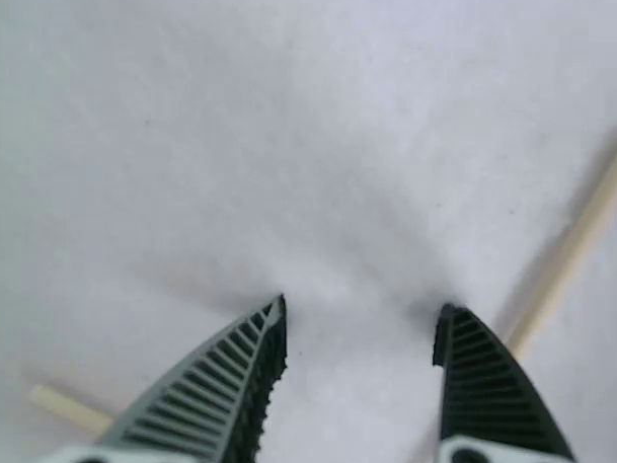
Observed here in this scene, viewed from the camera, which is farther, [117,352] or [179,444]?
[117,352]

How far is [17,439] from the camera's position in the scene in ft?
0.519

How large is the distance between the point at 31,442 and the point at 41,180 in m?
0.096

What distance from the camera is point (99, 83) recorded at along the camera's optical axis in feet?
0.380

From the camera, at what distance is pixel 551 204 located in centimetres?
12.6

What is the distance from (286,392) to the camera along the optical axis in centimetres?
15.1

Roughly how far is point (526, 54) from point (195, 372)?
0.349 feet

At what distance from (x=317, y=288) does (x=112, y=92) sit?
7.6 cm

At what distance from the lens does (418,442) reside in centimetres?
15.9

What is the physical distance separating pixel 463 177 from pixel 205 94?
7.1 centimetres

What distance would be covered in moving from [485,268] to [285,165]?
6.6 cm

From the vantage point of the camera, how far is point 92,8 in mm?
110

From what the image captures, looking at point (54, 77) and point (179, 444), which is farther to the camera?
point (54, 77)

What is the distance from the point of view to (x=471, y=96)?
4.55 inches

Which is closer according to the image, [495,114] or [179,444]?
[179,444]

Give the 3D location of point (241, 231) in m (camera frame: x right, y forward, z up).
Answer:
(-0.019, 0.130, 0.000)

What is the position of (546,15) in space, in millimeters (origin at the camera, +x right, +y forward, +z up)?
(57, 109, 52)

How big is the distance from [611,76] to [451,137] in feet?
0.136

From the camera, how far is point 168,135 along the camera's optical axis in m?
0.120

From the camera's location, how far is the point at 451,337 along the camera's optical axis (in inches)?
4.54

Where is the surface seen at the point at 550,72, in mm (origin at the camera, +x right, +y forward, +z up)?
(60, 113, 39)
